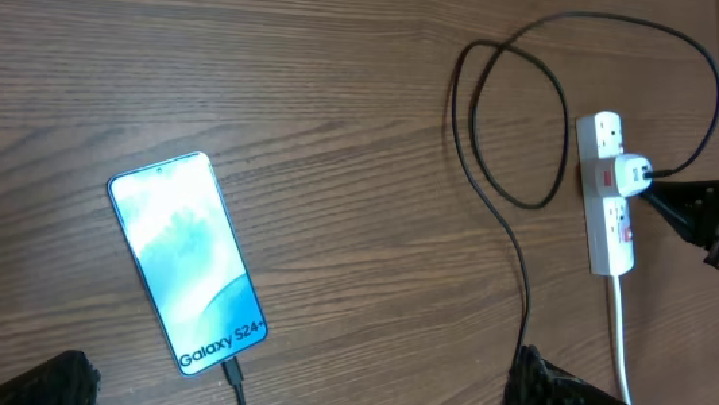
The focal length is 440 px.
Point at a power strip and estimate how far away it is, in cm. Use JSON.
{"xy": [598, 127], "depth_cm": 53.5}
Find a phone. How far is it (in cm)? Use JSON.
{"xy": [166, 195], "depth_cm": 32.1}
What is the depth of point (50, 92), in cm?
29.6
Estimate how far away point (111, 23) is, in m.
0.314
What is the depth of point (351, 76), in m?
0.405
